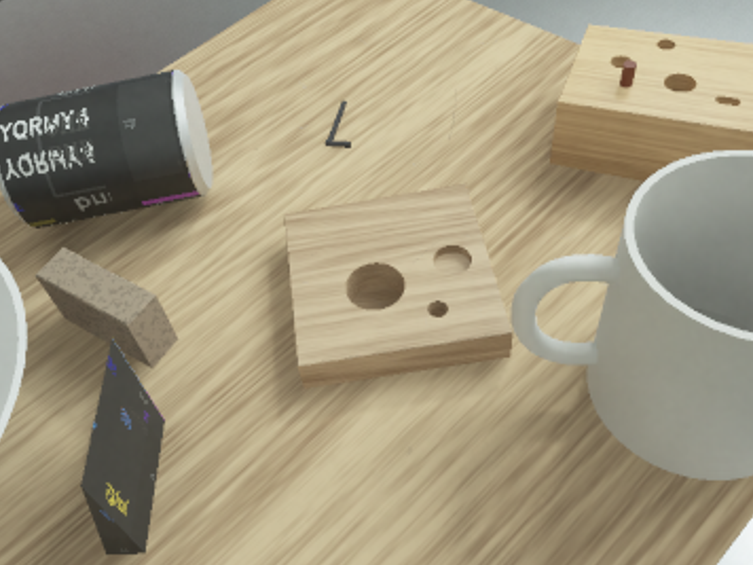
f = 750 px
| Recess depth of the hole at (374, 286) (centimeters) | 2 |
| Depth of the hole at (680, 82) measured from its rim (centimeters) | 1 |
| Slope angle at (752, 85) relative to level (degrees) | 0 |
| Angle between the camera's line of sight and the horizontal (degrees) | 52 |
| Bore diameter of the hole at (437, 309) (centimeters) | 1 |
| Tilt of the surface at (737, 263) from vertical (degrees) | 0 |
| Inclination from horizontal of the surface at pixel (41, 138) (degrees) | 31 |
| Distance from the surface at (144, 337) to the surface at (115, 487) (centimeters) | 9 |
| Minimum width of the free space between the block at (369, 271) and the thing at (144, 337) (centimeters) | 6 |
